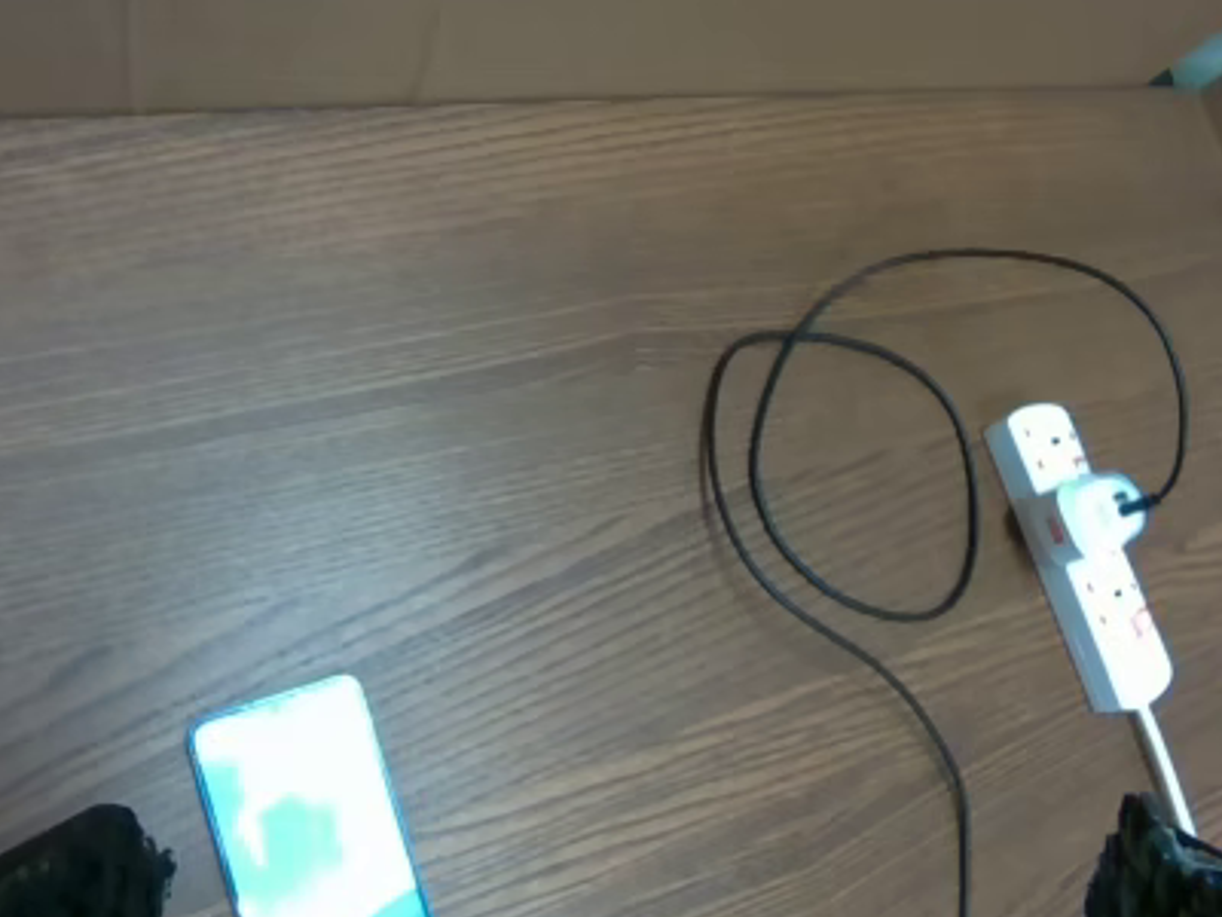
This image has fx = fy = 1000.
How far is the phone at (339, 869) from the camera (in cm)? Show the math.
Real size ~ 7.4 cm
Endpoints: (234, 902), (406, 850)
Size in pixels = sqrt((406 - 234)**2 + (902 - 850)**2) = 180 px
Depth = focal length * real size / size in pixels = 1000 * 7.4 / 180 = 41.1 cm
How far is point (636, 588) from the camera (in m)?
0.544
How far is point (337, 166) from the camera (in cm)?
53.4
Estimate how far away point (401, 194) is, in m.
0.546
